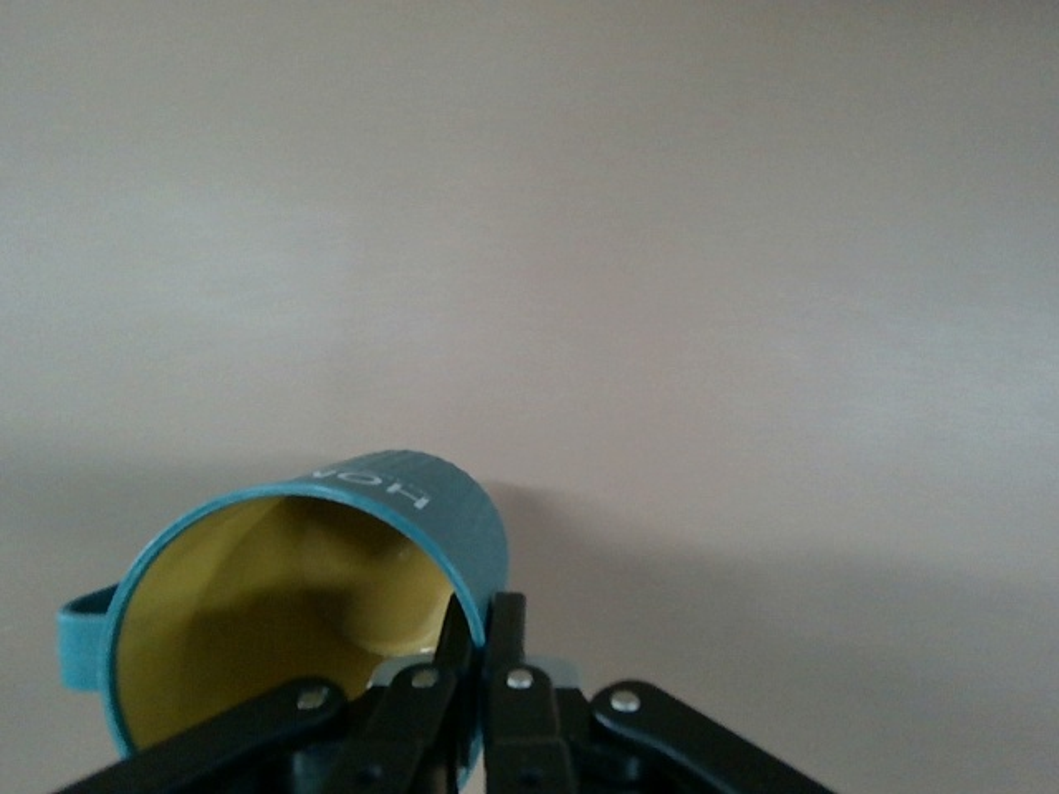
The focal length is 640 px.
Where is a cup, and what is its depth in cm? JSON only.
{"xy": [325, 571], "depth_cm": 21.1}
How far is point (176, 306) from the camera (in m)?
0.303
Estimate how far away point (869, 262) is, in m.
0.288
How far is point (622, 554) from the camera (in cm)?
29.0
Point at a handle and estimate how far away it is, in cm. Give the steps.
Position in the image: (83, 619)
Endpoints: (73, 688), (88, 594)
Size in pixels = sqrt((88 - 73)^2 + (688 - 594)^2) = 95 px
Actual size ≈ 2.0 cm
Distance from the camera = focal length * actual size / size in pixels = 640 * 2.0 / 95 = 13.5 cm
